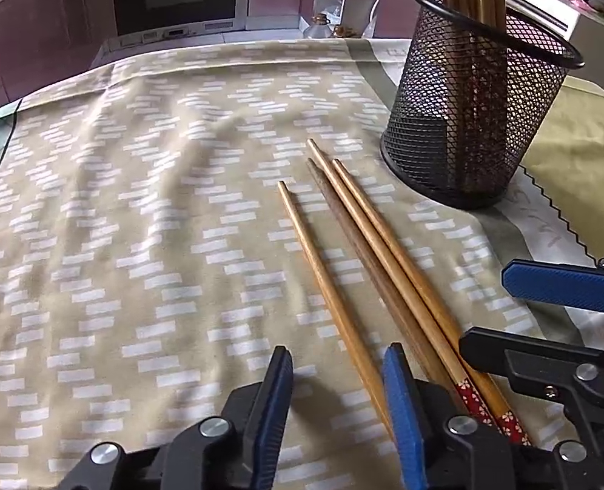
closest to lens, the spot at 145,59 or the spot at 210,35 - The spot at 145,59.
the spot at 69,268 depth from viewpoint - 146 millimeters.
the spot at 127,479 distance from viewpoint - 66 millimeters.
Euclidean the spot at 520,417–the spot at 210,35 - 2494 millimeters.
